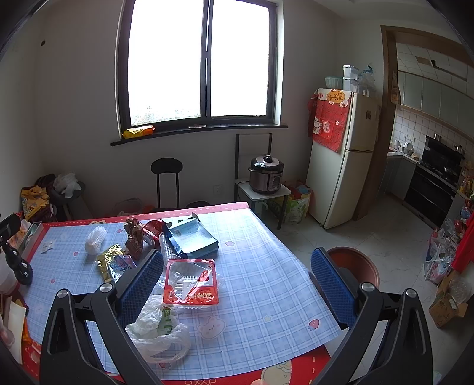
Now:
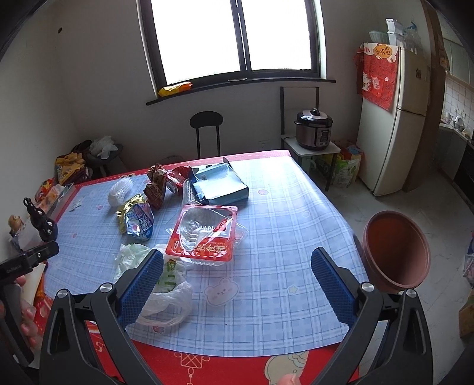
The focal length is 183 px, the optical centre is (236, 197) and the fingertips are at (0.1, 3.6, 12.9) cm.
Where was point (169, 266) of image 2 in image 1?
[165, 313]
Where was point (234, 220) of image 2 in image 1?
[213, 271]
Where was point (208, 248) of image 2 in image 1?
[198, 295]
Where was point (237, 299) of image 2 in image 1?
[225, 332]
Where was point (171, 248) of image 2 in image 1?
[167, 298]
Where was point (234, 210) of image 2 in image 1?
[212, 262]
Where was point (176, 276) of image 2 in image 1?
[172, 320]
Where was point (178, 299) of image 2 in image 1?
[180, 338]
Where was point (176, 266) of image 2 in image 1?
[171, 312]
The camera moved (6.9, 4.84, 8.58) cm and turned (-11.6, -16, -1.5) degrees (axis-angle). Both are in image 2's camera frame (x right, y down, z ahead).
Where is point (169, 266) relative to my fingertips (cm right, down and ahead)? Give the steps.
In image 1: (165, 313)
Lens distortion: too large to triangulate
Depth by eye ~ 32.5 cm
Right of the camera ~ -13.2 cm
Down from the camera ~ 13.8 cm
From the fingertips = (right, down, depth) - fingertips = (-13.2, 13.8, 32.5) - (0.1, 3.6, 12.9) = (-13.3, 10.2, 19.6) cm
Would the fingertips close on that exact spot? no
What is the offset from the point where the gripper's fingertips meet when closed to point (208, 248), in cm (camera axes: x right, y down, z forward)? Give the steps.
In image 1: (198, 295)
Lens distortion: too large to triangulate
Depth by eye ~ 31.9 cm
Right of the camera ~ -5.1 cm
Down from the camera ~ 9.3 cm
From the fingertips = (right, down, depth) - fingertips = (-5.1, 9.3, 31.9) - (0.1, 3.6, 12.9) = (-5.2, 5.7, 19.0) cm
Would the fingertips close on that exact spot? no
